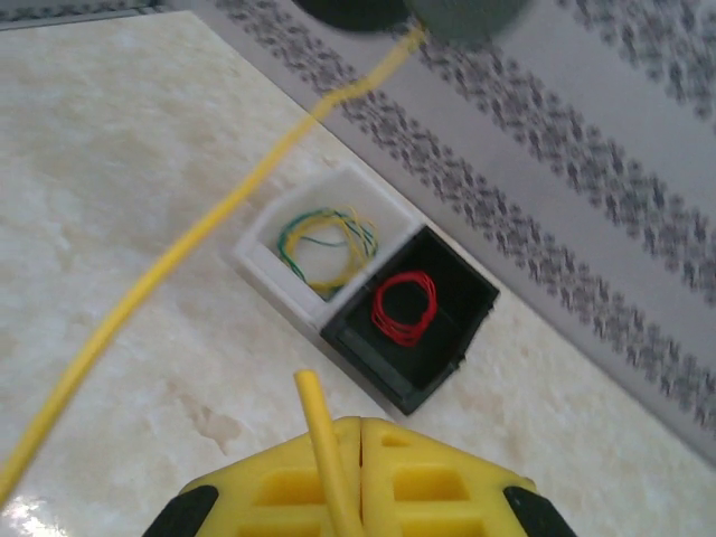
The real-world distance between the white bin at 274,293 and the point at 539,222 is approximately 36.5 cm.
In terms of distance to the camera, between the white bin at 274,293 and the point at 682,465 the larger belongs to the point at 682,465.
The z-distance from the camera to the black bin at 459,352 is 43.1 cm.
Measured from the camera, the point at 441,308 is 55.8 cm away.
The depth of the point at 263,38 is 65.9 cm.
The distance from the camera to the point at 323,205 is 53.7 cm.
Measured from the camera, the point at 539,222 is 58.2 cm away.
The point at 682,465 lies at a distance from the black bin at 459,352 of about 42.6 cm.
